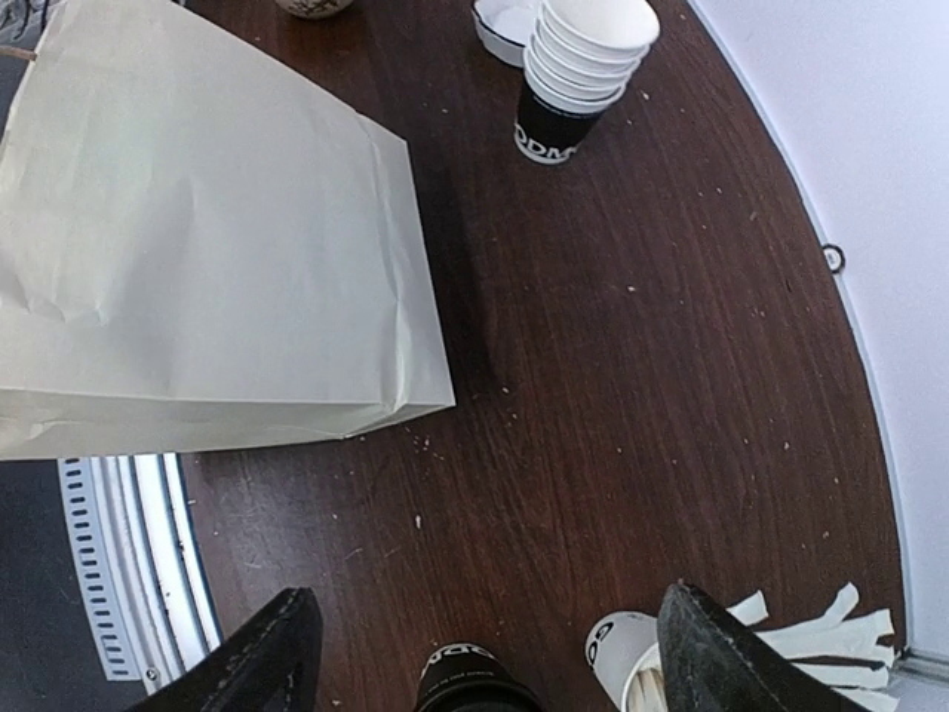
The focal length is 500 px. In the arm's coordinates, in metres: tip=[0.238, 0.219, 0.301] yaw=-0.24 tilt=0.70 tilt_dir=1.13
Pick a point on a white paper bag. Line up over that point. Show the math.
White paper bag: pixel (215, 285)
Where the gripper would land: (426, 525)
Offset right in the image ≈ -0.084 m
Offset up in the image ≈ 0.093 m
Image right, in the arm's axes = (cos(yaw), sin(yaw)) = (cos(-0.24), sin(-0.24)) = (0.971, -0.238)
Image up, in the arm's axes = (-sin(yaw), cos(yaw)) = (0.238, 0.971)
Move = offset right × image right + offset up × image up = -0.084 × (0.971, -0.238) + 0.093 × (0.238, 0.971) = (-0.059, 0.110) m
Target = tip + move = (0.238, 0.219) + (-0.059, 0.110) = (0.179, 0.329) m
Length of the move = √((-0.059)² + 0.110²) = 0.125 m
Already lined up (within 0.02 m)? 0.125 ≥ 0.02, so no
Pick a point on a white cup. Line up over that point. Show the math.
White cup: pixel (625, 638)
Where the gripper would land: (426, 525)
Offset right in the image ≈ 0.135 m
Offset up in the image ≈ -0.085 m
Image right, in the arm's axes = (cos(yaw), sin(yaw)) = (cos(-0.24), sin(-0.24)) = (0.971, -0.238)
Image up, in the arm's axes = (-sin(yaw), cos(yaw)) = (0.238, 0.971)
Move = offset right × image right + offset up × image up = 0.135 × (0.971, -0.238) + (-0.085) × (0.238, 0.971) = (0.111, -0.115) m
Target = tip + move = (0.238, 0.219) + (0.111, -0.115) = (0.349, 0.104) m
Length of the move = √(0.111² + (-0.115)²) = 0.160 m
Already lined up (within 0.02 m)? 0.160 ≥ 0.02, so no
